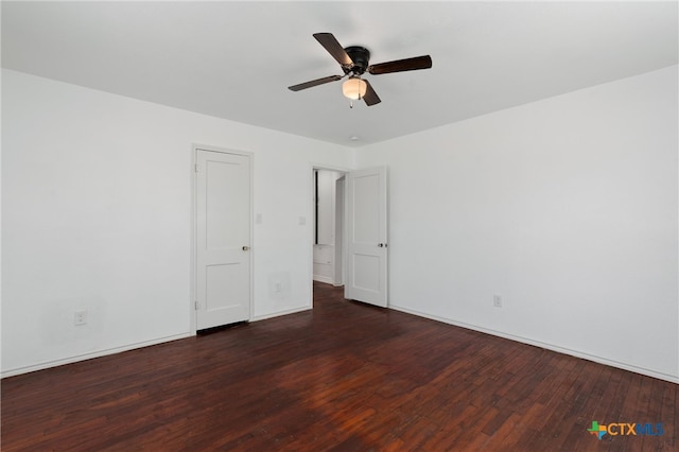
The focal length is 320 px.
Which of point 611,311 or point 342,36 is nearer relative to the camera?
point 342,36

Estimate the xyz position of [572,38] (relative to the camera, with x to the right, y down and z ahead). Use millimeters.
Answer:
(1617, -1300, 2203)

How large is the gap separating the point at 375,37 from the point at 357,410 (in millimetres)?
2568

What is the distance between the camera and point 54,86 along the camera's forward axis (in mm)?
2885

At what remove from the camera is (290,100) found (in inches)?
131

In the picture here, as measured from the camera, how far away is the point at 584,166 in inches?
120

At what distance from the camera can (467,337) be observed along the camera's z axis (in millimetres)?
3600

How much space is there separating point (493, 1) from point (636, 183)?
2.16 metres

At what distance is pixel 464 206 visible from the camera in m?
3.97

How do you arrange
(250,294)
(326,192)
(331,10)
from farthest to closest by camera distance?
1. (326,192)
2. (250,294)
3. (331,10)

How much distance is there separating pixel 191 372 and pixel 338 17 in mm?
2983

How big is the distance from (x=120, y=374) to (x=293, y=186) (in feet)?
9.57

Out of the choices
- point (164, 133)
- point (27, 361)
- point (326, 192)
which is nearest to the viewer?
point (27, 361)

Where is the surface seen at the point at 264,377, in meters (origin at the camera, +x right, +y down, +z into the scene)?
(-0.63, 1.27, 2.67)

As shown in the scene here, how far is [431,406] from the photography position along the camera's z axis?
88.0 inches

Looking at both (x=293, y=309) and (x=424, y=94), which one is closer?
(x=424, y=94)

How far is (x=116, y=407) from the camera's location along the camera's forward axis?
2.24 metres

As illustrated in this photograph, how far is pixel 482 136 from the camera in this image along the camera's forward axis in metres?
3.81

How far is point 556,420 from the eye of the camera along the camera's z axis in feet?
6.86

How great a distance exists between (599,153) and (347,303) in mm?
3690

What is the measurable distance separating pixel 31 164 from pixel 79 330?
1552 millimetres

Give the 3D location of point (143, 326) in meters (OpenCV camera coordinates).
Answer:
(-2.07, 1.06, 3.35)

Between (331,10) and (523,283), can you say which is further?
(523,283)
